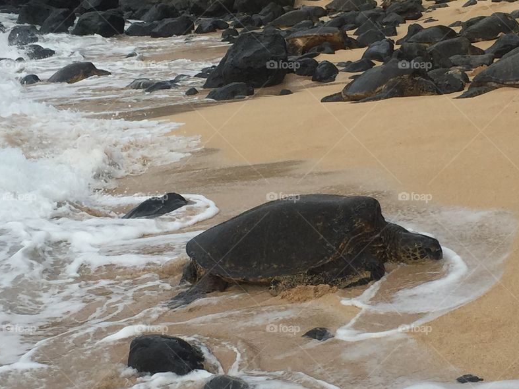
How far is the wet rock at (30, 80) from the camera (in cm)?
1379.7
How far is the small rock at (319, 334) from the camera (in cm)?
339.6
